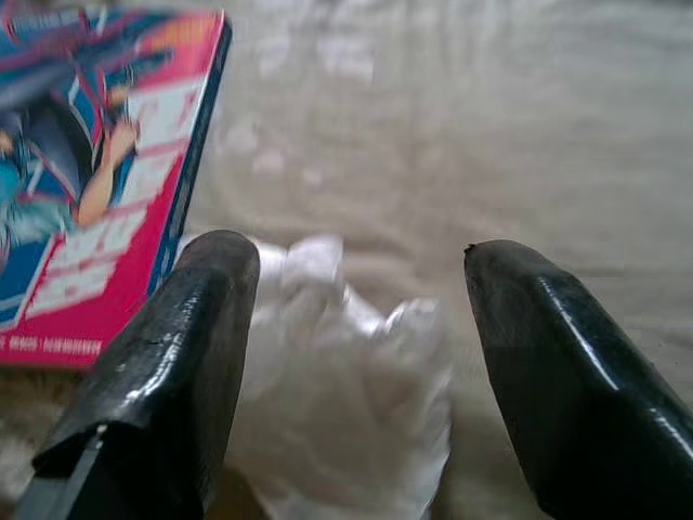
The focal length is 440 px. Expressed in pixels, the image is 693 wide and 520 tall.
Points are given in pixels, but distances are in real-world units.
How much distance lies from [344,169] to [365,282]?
6.1 centimetres

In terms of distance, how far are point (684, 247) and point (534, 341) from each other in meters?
0.167

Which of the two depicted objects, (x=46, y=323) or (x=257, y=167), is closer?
(x=46, y=323)

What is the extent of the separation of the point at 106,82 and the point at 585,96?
0.256 m

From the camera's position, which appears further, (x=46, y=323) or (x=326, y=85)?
(x=326, y=85)

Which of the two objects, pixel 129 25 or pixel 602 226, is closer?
pixel 602 226

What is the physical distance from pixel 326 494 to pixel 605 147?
0.662ft

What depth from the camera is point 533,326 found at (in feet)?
0.223

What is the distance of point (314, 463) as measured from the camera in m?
0.156

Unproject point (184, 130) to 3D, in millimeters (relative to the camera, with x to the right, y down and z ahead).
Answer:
(-81, -64, 218)

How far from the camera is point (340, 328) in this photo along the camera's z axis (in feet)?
0.510

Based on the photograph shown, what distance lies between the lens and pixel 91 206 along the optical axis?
0.654ft

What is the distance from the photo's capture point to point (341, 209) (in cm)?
20.3

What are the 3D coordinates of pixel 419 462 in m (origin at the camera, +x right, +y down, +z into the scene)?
(0.026, 0.072, 0.153)

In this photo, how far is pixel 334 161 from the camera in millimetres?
216

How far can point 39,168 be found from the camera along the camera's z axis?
8.26 inches

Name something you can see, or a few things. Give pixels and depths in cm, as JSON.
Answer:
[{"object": "crumpled white wad", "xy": [348, 401], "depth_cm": 15.8}]

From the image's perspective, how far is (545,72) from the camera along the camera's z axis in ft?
0.775
